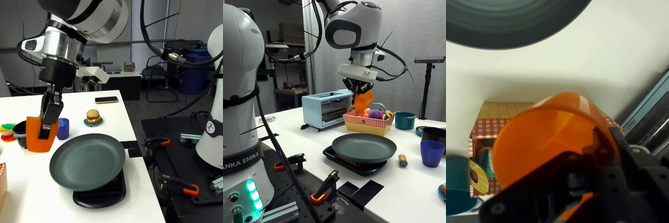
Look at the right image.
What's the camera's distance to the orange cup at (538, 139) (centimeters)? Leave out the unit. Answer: 19.5
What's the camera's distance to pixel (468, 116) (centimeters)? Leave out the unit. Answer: 42.8
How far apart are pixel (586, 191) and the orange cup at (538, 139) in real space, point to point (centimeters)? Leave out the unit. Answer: 7.9
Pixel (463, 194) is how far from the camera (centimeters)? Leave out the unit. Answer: 50.1
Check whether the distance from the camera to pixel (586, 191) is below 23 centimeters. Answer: yep
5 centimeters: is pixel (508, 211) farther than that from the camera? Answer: yep
